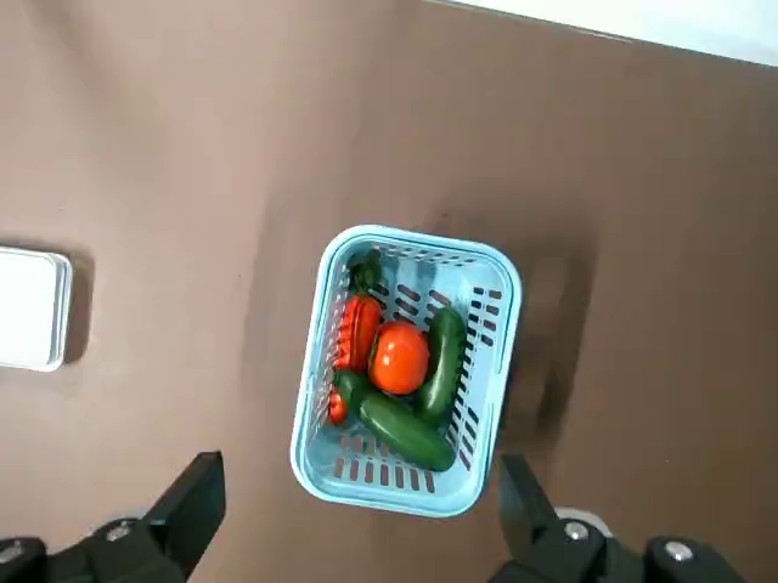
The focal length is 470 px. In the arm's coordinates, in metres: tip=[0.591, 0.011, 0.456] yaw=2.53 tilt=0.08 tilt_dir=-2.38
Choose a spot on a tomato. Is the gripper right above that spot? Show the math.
Tomato: pixel (399, 357)
Spot straight below the gripper: (379, 327)
Gap right in the image ≈ 0.023 m
Gap up in the image ≈ -0.031 m
Image right, in the arm's axes = (cos(yaw), sin(yaw)) = (cos(2.53), sin(2.53)) = (-0.819, 0.574)
Image up, in the arm's axes = (-sin(yaw), cos(yaw)) = (-0.574, -0.819)
Move = gap right × image right + gap up × image up = 0.023 × (-0.819, 0.574) + (-0.031) × (-0.574, -0.819) = (-0.001, 0.039) m
Goal = tip + move = (0.591, 0.011) + (-0.001, 0.039) = (0.590, 0.050) m
Distance to move = √((-0.001)² + 0.039²) = 0.039 m
Lined up (within 0.02 m)? 0.039 ≥ 0.02, so no
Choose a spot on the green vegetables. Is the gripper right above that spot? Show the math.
Green vegetables: pixel (401, 425)
Spot straight below the gripper: (379, 327)
Gap right in the image ≈ 0.025 m
Gap up in the image ≈ -0.108 m
Image right, in the arm's axes = (cos(yaw), sin(yaw)) = (cos(2.53), sin(2.53)) = (-0.819, 0.574)
Image up, in the arm's axes = (-sin(yaw), cos(yaw)) = (-0.574, -0.819)
Move = gap right × image right + gap up × image up = 0.025 × (-0.819, 0.574) + (-0.108) × (-0.574, -0.819) = (0.042, 0.103) m
Goal = tip + move = (0.591, 0.011) + (0.042, 0.103) = (0.633, 0.114) m
Distance to move = √(0.042² + 0.103²) = 0.111 m
Lined up (within 0.02 m)? 0.111 ≥ 0.02, so no
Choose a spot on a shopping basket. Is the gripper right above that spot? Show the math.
Shopping basket: pixel (488, 366)
Spot straight below the gripper: (379, 327)
Gap right in the image ≈ 0.114 m
Gap up in the image ≈ -0.034 m
Image right, in the arm's axes = (cos(yaw), sin(yaw)) = (cos(2.53), sin(2.53)) = (-0.819, 0.574)
Image up, in the arm's axes = (-sin(yaw), cos(yaw)) = (-0.574, -0.819)
Move = gap right × image right + gap up × image up = 0.114 × (-0.819, 0.574) + (-0.034) × (-0.574, -0.819) = (-0.074, 0.093) m
Goal = tip + move = (0.591, 0.011) + (-0.074, 0.093) = (0.517, 0.104) m
Distance to move = √((-0.074)² + 0.093²) = 0.119 m
Lined up (within 0.02 m)? 0.119 ≥ 0.02, so no
